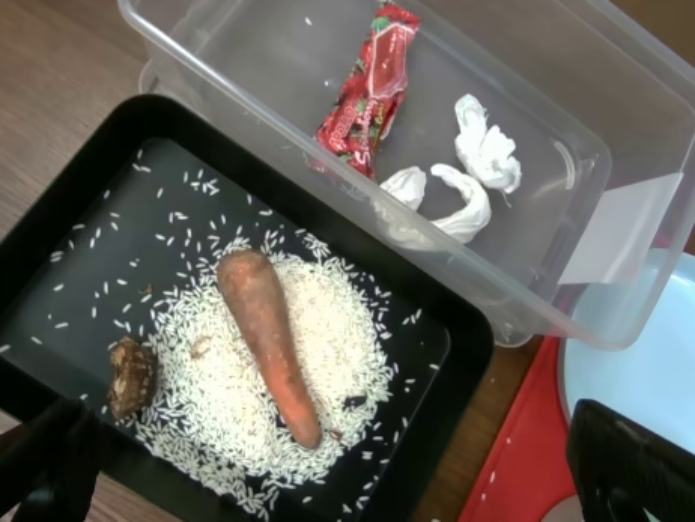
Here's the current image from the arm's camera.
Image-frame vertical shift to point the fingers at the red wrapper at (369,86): Up.
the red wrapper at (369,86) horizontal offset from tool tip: Right: 2.4 cm.
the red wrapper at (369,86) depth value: 33.7 cm.
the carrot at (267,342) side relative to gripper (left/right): Left.
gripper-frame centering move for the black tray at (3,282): Left: 18.7 cm and down: 6.3 cm.
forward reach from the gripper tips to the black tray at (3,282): 16.8 cm.
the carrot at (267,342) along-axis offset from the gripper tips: 16.4 cm.
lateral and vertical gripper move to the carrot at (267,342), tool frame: Left: 3.9 cm and down: 10.1 cm.
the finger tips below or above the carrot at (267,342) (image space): Below.
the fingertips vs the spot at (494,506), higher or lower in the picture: Higher.
